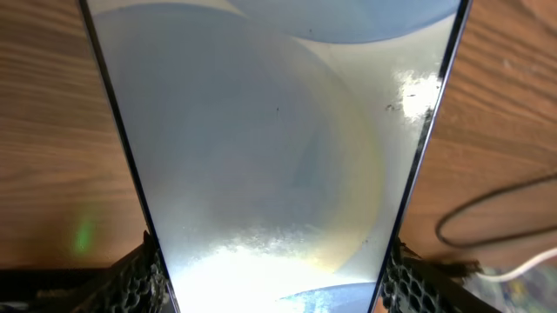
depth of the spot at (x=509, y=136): 0.173m.
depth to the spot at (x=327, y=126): 0.075m.
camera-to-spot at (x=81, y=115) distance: 0.122m.
